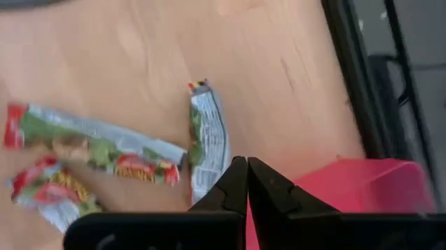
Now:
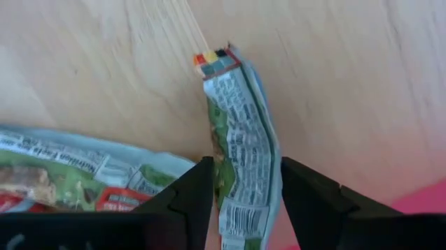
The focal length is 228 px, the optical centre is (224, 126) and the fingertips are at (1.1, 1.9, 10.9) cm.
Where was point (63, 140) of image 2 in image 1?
[96, 125]
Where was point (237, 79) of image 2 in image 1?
[208, 97]
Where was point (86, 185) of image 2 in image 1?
[111, 151]
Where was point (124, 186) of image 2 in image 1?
[134, 153]
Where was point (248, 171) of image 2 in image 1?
[211, 149]
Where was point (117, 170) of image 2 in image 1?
[129, 145]
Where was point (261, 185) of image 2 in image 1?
[218, 157]
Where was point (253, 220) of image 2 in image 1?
[212, 178]
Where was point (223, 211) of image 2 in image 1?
[194, 173]
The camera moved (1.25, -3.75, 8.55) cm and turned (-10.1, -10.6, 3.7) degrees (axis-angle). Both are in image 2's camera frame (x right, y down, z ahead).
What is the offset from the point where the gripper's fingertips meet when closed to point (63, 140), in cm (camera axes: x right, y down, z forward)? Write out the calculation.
Match in image 1: (96, 125)
Lens distortion: small
Corrected for the turn = (96, 125) rotated by (10.1, 10.6, -3.7) degrees = (145, 92)
Disparity in x = 145 - 63 = 82 px
Pixels from centre = 145 - 224 = -79 px
Depth = (focal length * move right - pixels from centre * move ahead) / disparity = (228 * 1.25 - (-79) * 8.55) / 82 = (285 - (-675.45)) / 82 = 960.45 / 82 = 11.7 cm
Right of the camera = (x - centre x) * depth / focal length = (63 - 224) * 11.7 / 228 = -8.3 cm
Down from the camera = (y - centre y) * depth / focal length = (140 - 126) * 11.7 / 228 = 0.7 cm
From the fingertips = (right, down, depth) - fingertips = (-8.3, 0.7, 11.7) - (1.1, 1.9, 10.9) = (-9.4, -1.2, 0.8) cm
Would the fingertips close on that exact spot? no
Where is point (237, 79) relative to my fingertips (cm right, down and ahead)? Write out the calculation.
Match in image 1: (208, 97)
Lens distortion: small
Corrected for the turn = (208, 97) rotated by (10.1, 10.6, -3.7) degrees = (247, 54)
Disparity in y = 54 - 79 = -25 px
Pixels from centre = 54 - 126 = -72 px
Depth = (focal length * move down - pixels from centre * move ahead) / disparity = (228 * (-3.75) - (-72) * 8.55) / (-25) = (-855 - (-615.6)) / (-25) = -239.4 / (-25) = 9.6 cm
Right of the camera = (x - centre x) * depth / focal length = (237 - 224) * 9.6 / 228 = 0.5 cm
Down from the camera = (y - centre y) * depth / focal length = (79 - 126) * 9.6 / 228 = -2.0 cm
From the fingertips = (right, down, depth) - fingertips = (0.5, -2.0, 9.6) - (1.1, 1.9, 10.9) = (-0.6, -3.9, -1.3) cm
Would the fingertips close on that exact spot? no
